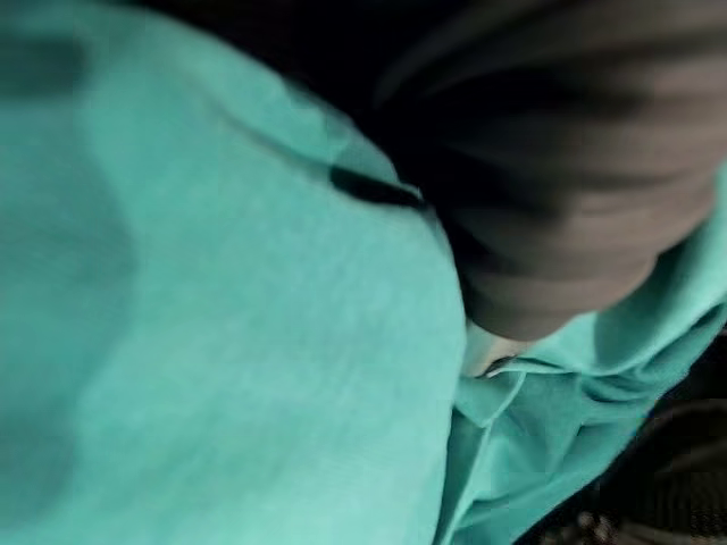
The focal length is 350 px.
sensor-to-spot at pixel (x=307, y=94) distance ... 65 millimeters
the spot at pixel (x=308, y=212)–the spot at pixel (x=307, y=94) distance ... 22 millimeters
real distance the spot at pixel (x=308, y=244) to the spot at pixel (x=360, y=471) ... 47 millimeters
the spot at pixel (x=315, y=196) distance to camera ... 64 millimeters
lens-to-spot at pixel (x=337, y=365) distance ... 69 millimeters
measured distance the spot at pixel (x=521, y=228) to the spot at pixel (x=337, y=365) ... 43 millimeters
